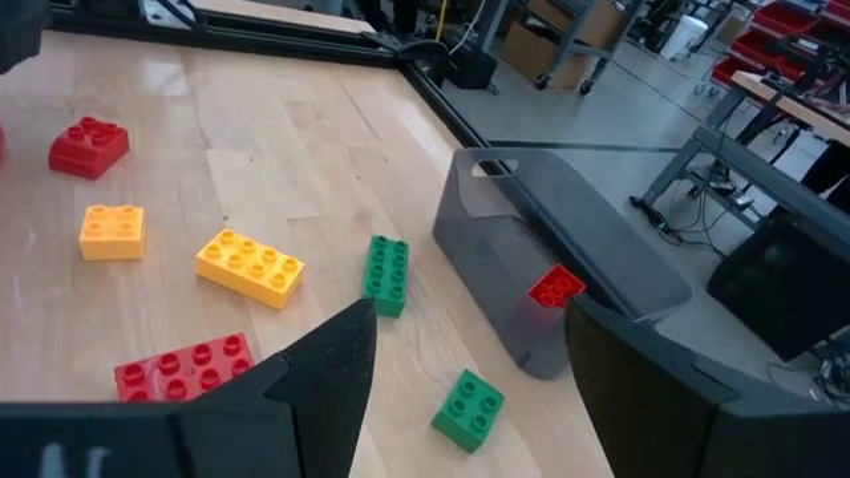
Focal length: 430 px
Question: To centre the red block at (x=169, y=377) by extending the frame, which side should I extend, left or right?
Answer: Left

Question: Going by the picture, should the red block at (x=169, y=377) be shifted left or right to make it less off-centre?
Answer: Right

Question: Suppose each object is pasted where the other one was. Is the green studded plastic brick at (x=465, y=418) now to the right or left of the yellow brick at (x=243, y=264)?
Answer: Left

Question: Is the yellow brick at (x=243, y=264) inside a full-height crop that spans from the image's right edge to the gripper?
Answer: No

